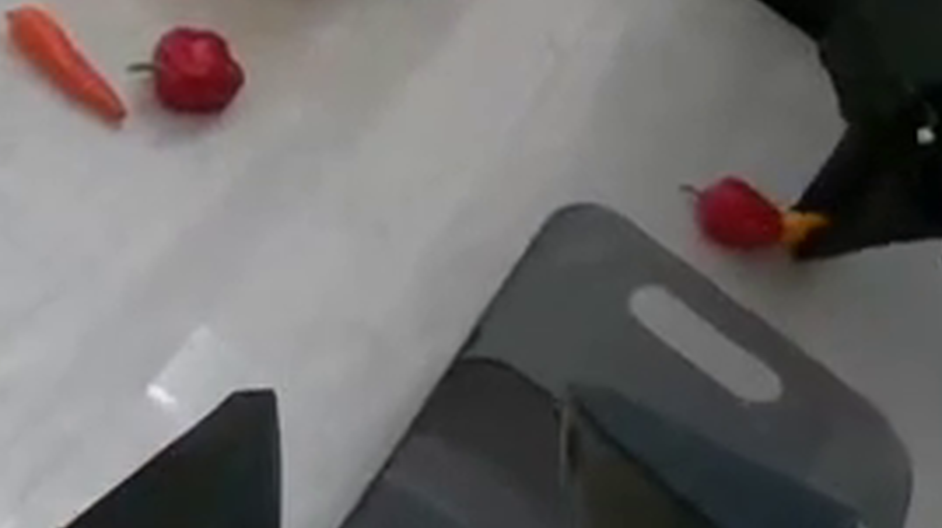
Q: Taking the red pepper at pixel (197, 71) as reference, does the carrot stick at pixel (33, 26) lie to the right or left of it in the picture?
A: left
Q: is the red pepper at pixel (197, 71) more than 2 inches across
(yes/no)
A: No
